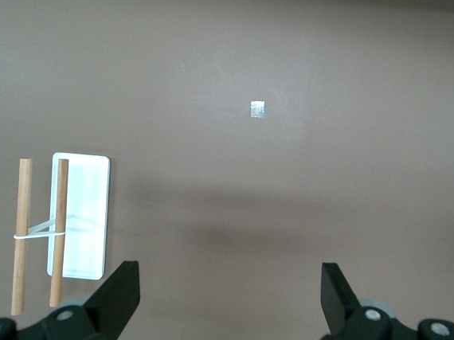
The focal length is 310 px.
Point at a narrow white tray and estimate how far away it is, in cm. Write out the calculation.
Pixel: (88, 170)
Edge pixels: (75, 277), (81, 155)
Span in the image = sqrt((81 - 75)**2 + (277 - 155)**2) = 122 px
Actual span ~ 24.0 cm
Depth = focal length * actual span / span in the image = 310 * 24.0 / 122 = 61.0 cm
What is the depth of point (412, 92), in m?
0.585
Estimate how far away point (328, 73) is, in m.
0.583
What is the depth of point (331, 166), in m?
0.592
